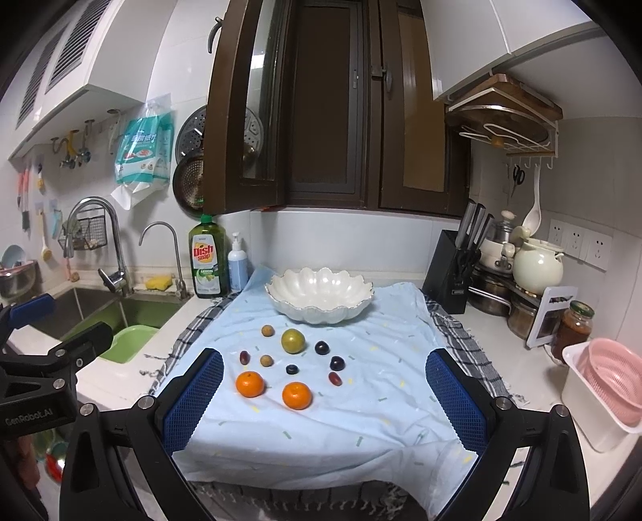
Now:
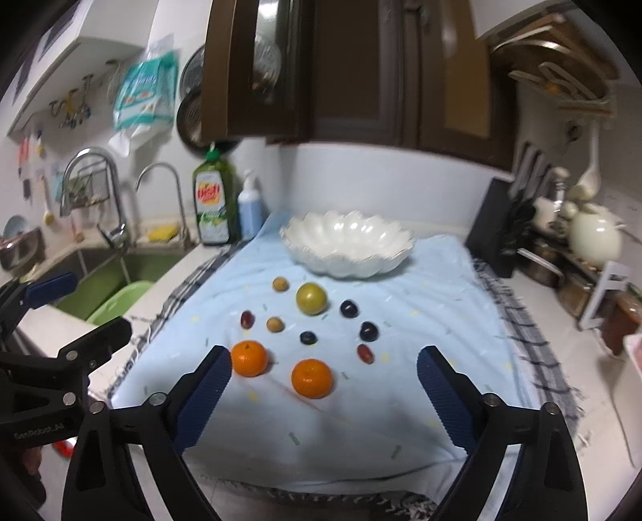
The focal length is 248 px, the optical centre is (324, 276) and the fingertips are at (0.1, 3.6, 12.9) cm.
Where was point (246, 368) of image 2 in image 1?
[248, 391]
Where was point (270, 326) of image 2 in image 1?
[263, 361]
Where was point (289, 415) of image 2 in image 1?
[282, 420]
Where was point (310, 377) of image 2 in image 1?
[296, 393]
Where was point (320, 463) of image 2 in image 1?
[308, 451]
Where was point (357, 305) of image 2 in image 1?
[328, 345]
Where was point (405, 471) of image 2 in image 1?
[370, 458]
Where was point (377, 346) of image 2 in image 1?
[343, 373]
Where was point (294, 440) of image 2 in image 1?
[287, 436]
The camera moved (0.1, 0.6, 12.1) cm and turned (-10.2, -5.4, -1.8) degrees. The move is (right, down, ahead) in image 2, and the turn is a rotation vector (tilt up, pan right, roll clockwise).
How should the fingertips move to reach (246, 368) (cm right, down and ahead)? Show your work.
Same point in image 1: (248, 391)
Lens distortion: too large to triangulate
Depth by eye ≈ 25.1 cm
Right of the camera ≈ -8.6 cm
Down from the camera ≈ 10.3 cm
Offset = (right, down, depth) - fingertips = (-8.6, 10.3, 25.1) - (0.1, 3.6, 12.9) = (-8.7, 6.7, 12.2) cm
Between the fingers? no
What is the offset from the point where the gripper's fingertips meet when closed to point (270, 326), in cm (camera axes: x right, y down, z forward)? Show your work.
Same point in image 1: (263, 361)
Lens distortion: too large to triangulate
Depth by eye ≈ 33.1 cm
Right of the camera ≈ -7.4 cm
Down from the camera ≈ 6.9 cm
Offset = (right, down, depth) - fingertips = (-7.4, 6.9, 33.1) - (0.1, 3.6, 12.9) = (-7.5, 3.3, 20.2) cm
Between the fingers? no
